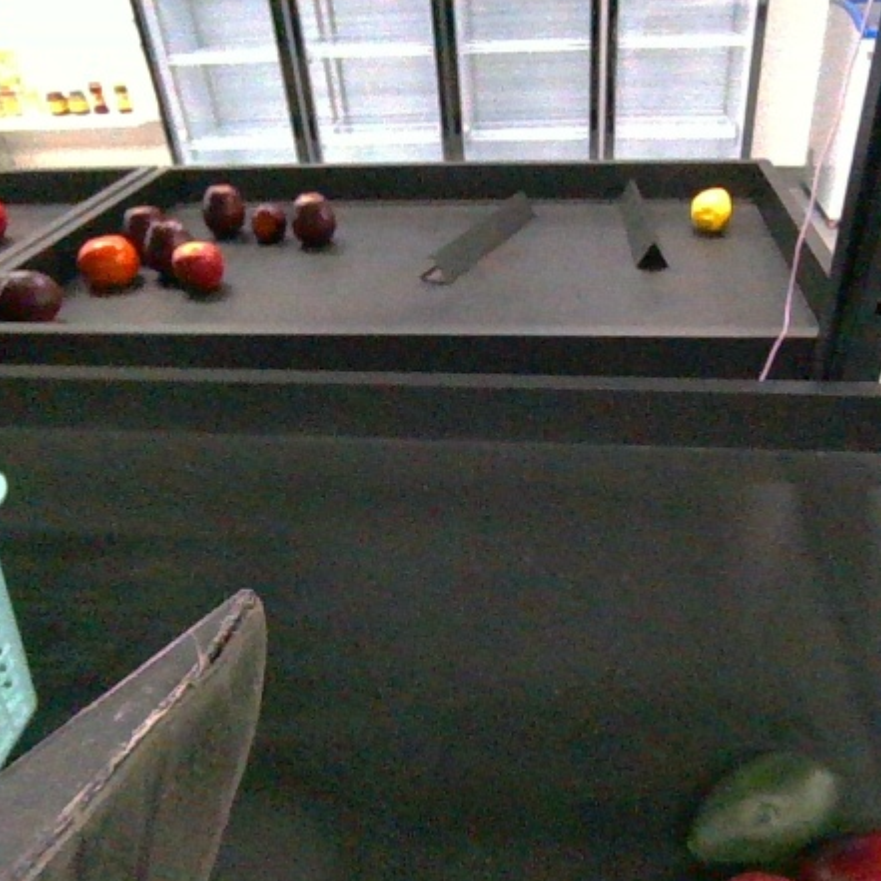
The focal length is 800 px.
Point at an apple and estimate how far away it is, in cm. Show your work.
Pixel: (198, 258)
Endpoints: (172, 266), (224, 266)
Apparent size = 224 − 172 = 52 px
True size ≈ 7.6 cm
Distance = focal length × true size ÷ apparent size = 800 × 7.6 ÷ 52 = 116.9 cm
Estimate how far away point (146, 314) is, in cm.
114.0
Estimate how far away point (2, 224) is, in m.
1.434
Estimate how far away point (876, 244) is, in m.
0.756
